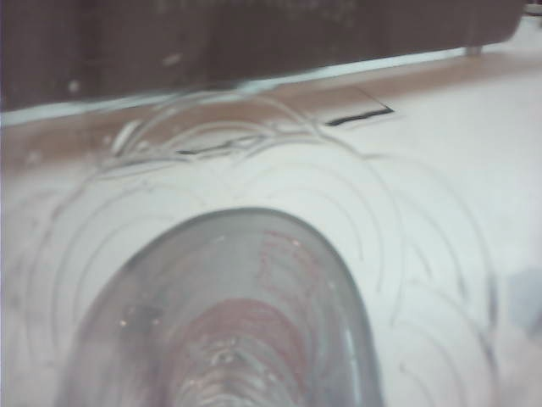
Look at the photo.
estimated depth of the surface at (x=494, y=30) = 70.7 centimetres.
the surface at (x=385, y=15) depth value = 57.7 centimetres.
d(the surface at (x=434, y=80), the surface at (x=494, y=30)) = 20.2 centimetres.
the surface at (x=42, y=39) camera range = 40.5 centimetres.
